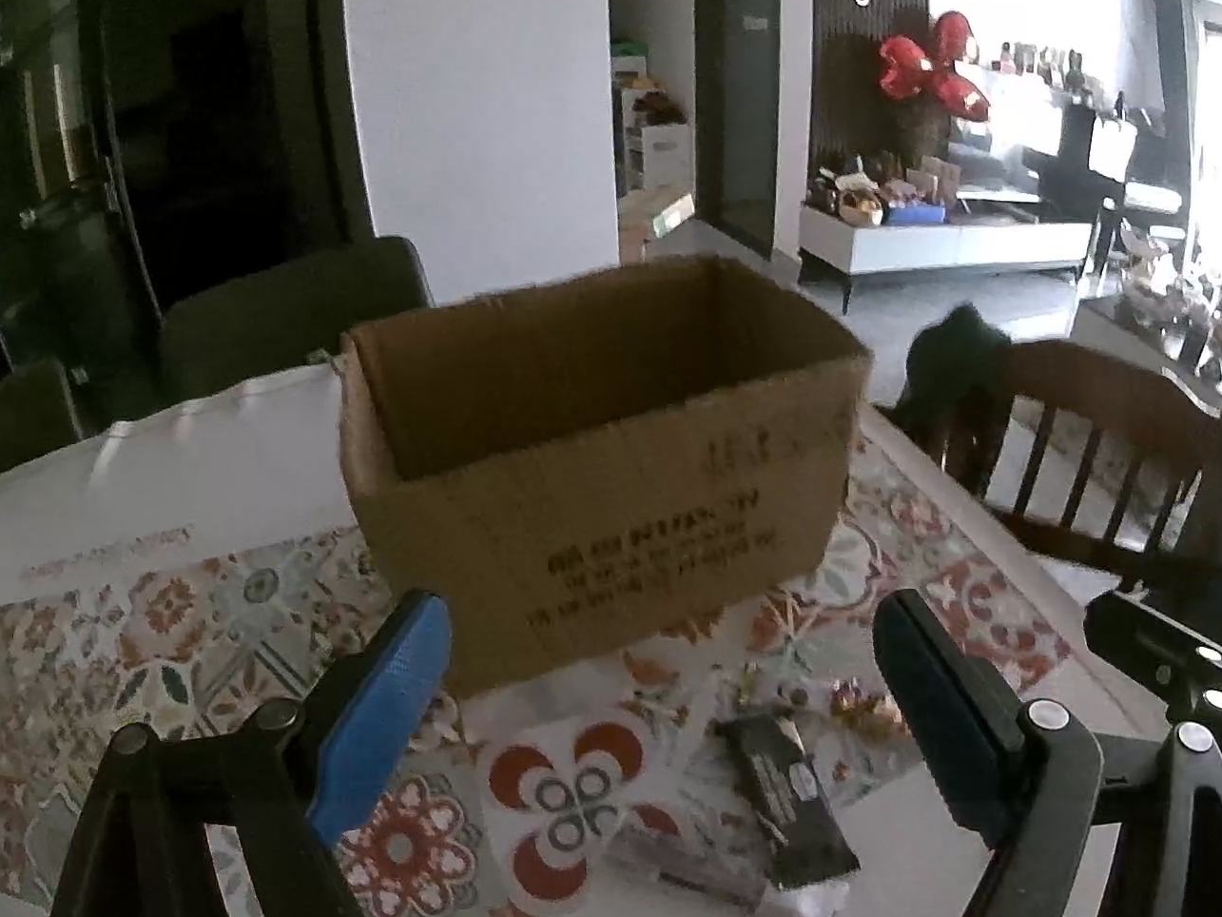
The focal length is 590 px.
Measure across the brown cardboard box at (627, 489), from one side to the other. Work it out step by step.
Physical size ≈ 20.1 cm
Opposite edges: (569, 281), (665, 626)
Apparent size = √((665 − 569)² + (626 − 281)²) = 358 px
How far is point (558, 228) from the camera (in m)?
1.374
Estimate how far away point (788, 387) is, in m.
0.240
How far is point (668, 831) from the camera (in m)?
0.222
